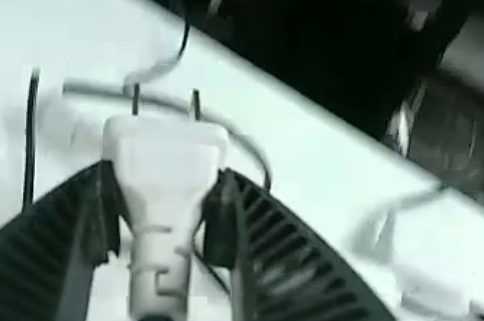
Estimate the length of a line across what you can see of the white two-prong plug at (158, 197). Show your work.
Actual span ~ 4.1 cm
Edge pixels: (145, 316), (167, 118)
Span in pixels = sqrt((167 - 145)**2 + (316 - 118)**2) = 199 px
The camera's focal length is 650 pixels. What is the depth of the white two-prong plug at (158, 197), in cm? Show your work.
Depth = focal length * actual span / span in pixels = 650 * 4.1 / 199 = 13.4 cm
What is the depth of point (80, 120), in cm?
42.6
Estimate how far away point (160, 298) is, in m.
0.12
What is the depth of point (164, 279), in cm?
12.2
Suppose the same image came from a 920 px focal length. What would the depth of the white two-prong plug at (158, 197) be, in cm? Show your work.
Depth = focal length * actual span / span in pixels = 920 * 4.1 / 199 = 19.0 cm
